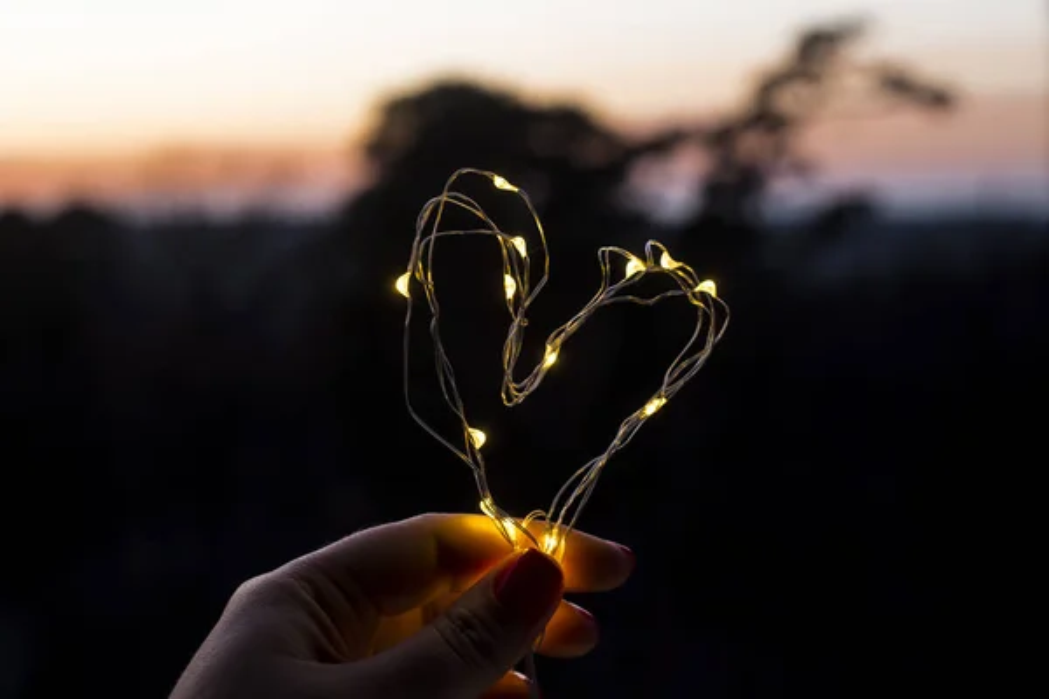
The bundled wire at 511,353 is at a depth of 37.7 cm.
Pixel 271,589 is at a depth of 33.4 cm.
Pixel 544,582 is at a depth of 33.5 cm.
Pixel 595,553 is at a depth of 37.0 cm.
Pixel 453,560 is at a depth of 36.4 cm.
